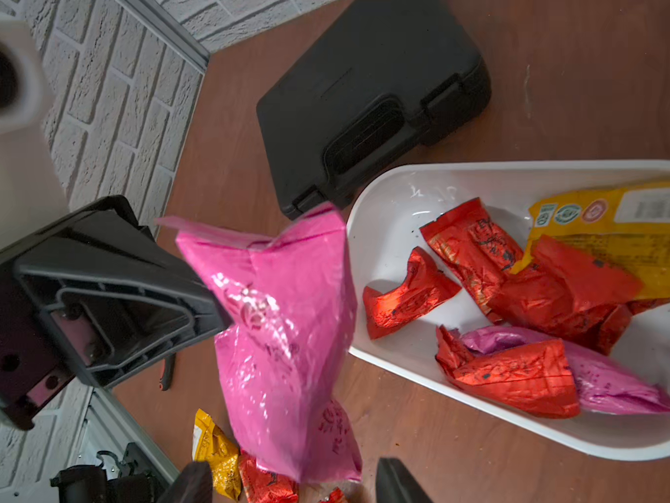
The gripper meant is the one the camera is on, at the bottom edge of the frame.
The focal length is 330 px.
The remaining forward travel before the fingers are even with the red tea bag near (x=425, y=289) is 8.0 in.
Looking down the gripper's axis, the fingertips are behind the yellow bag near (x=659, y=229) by 4.4 in.
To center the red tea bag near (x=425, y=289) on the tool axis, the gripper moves 4.4 in right and 1.6 in down.
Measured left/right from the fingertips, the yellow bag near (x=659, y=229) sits 7.6 in right.
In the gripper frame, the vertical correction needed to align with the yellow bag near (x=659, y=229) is 1.4 in up.
